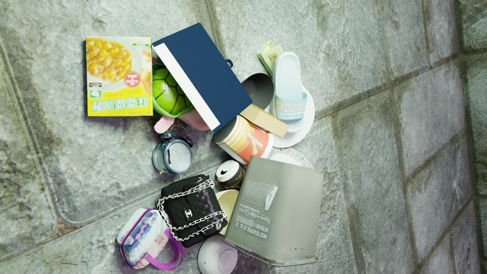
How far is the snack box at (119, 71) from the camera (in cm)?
73.9
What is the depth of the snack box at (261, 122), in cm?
97.4
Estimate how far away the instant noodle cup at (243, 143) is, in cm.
95.2
